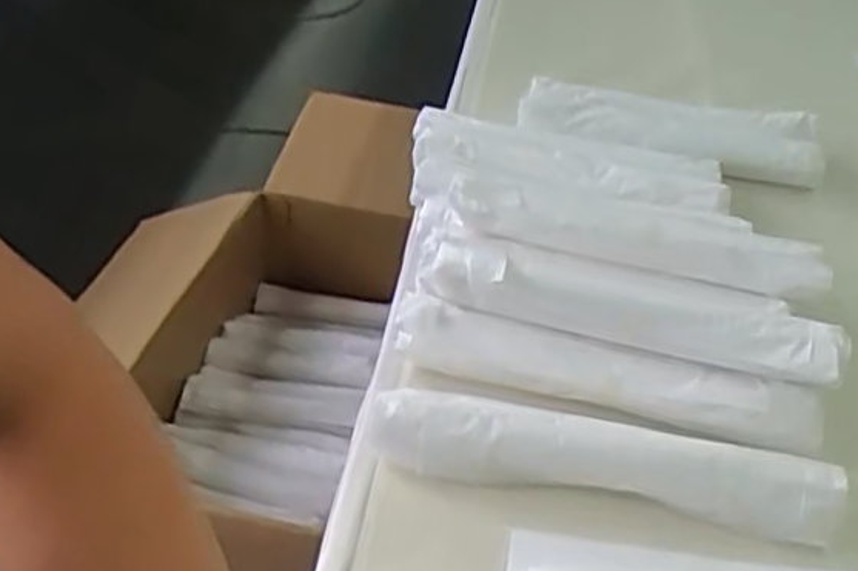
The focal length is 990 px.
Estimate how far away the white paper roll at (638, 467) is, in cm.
60.8
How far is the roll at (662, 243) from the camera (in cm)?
73.6
